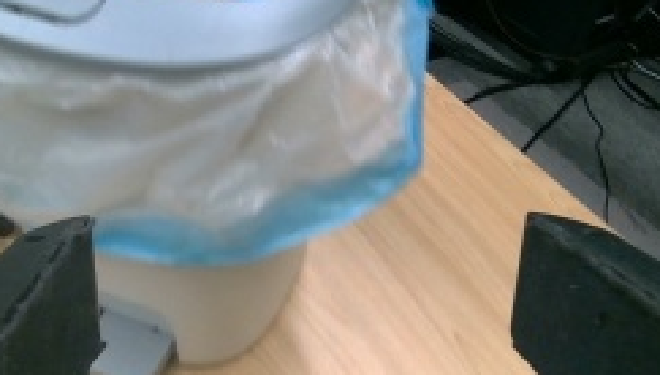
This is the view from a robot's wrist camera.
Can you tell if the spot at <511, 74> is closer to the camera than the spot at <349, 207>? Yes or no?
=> No
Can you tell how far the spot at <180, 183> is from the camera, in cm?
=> 22.1
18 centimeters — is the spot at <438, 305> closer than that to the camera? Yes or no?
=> No
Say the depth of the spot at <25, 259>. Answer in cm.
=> 7.2
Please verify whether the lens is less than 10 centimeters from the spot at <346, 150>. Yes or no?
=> No
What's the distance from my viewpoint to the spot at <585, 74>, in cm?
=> 186.1
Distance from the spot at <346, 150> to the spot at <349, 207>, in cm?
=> 2.6
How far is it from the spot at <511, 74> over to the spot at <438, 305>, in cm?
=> 151.0
